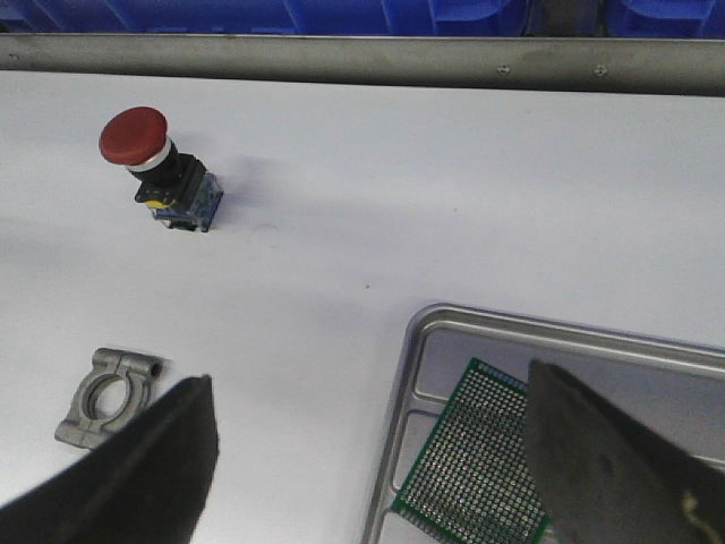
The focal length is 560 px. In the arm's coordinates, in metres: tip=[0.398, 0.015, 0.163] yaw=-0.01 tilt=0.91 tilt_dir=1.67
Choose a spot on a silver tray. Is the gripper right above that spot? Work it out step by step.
Silver tray: pixel (668, 384)
Spot straight below the gripper: (422, 511)
Gap right in the picture: about 0.114 m
Gap up in the picture: about 0.048 m
Picture right, in the arm's axes = (cos(yaw), sin(yaw)) = (cos(-0.01), sin(-0.01)) = (1.000, -0.010)
Picture up, in the arm's axes = (-sin(yaw), cos(yaw)) = (0.010, 1.000)
Move = gap right * picture right + gap up * picture up = 0.114 * (1.000, -0.010) + 0.048 * (0.010, 1.000) = (0.114, 0.047) m
Goal = tip + move = (0.398, 0.015) + (0.114, 0.047) = (0.512, 0.062) m
Distance to move = sqrt(0.114^2 + 0.047^2) = 0.123 m
Lined up (within 0.02 m)? 0.123 >= 0.02, so no
